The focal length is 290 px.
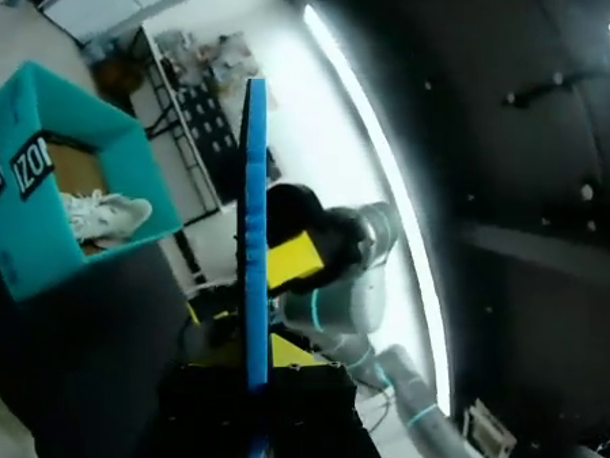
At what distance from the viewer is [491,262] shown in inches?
116.89

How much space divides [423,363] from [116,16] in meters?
5.869

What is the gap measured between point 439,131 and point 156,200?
3.195 m

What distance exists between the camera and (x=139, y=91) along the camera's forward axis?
2736 millimetres

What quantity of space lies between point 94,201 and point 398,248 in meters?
3.394

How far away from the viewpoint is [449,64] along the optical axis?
227.0 centimetres

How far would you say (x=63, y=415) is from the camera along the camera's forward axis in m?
0.208

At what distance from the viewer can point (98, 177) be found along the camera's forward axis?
54.1cm

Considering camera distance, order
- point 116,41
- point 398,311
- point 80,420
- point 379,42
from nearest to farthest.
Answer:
1. point 80,420
2. point 116,41
3. point 379,42
4. point 398,311

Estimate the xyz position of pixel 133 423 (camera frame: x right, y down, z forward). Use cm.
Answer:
(-27.4, 33.6, 33.9)

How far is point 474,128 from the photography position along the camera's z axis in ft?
7.929

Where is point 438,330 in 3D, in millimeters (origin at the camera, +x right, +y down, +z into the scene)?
(1700, 1246, 3158)

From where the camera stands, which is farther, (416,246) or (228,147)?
(416,246)

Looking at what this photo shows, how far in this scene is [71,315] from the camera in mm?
321

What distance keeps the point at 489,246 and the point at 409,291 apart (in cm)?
130.5

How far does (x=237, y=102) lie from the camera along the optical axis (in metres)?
2.663

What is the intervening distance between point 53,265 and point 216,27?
12.258 ft

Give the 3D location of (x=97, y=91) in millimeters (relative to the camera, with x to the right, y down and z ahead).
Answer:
(-2060, -1435, 2109)

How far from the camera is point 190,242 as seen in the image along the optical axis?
3038 mm

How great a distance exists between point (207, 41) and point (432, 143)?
9.617 ft

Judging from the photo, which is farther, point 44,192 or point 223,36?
point 223,36

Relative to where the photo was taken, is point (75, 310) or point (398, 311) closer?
point (75, 310)

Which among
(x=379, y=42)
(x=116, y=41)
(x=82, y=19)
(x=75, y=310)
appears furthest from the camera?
(x=379, y=42)
